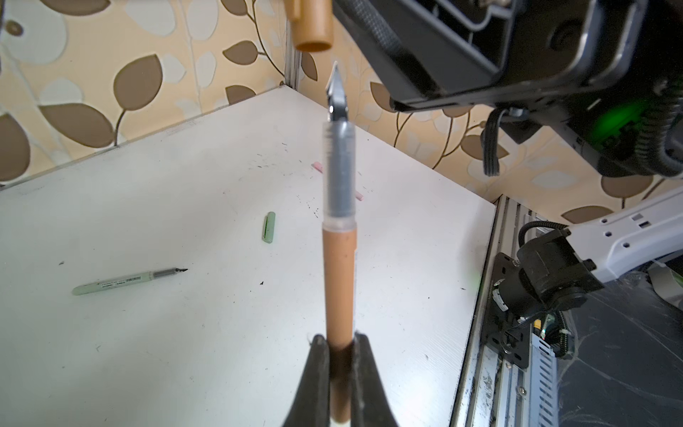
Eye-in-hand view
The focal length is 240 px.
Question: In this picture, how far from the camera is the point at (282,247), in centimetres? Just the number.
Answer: 39.9

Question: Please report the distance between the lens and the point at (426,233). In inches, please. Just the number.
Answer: 19.1

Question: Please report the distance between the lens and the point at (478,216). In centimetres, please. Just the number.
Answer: 55.1

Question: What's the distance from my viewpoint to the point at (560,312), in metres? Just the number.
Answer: 0.416

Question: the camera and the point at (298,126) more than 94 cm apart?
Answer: nope

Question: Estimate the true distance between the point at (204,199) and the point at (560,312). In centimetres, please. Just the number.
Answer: 65.7

